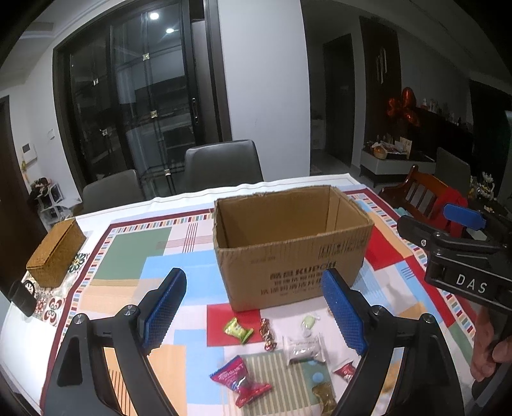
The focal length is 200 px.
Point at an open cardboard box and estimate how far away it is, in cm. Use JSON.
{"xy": [288, 253], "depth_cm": 24.9}
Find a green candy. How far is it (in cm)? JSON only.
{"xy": [237, 330], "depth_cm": 27.8}
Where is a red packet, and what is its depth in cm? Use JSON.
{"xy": [242, 381], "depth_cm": 19.7}
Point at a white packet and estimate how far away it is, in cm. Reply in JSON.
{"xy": [302, 347], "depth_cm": 23.2}
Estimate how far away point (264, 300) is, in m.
0.304
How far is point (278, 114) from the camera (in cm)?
126.5
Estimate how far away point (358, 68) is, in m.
1.732
